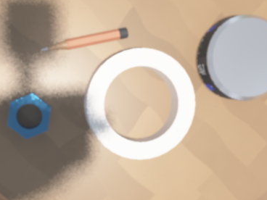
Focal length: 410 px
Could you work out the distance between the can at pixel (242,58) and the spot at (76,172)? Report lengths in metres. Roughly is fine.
0.20 m
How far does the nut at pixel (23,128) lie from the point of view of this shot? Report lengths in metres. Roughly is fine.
0.38 m
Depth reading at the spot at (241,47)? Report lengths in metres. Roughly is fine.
0.41 m
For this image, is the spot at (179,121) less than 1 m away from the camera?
Yes
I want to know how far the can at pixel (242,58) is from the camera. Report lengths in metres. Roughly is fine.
0.41 m
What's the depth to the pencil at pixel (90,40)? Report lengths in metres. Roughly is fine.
0.40 m
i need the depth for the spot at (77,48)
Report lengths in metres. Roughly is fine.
0.41 m
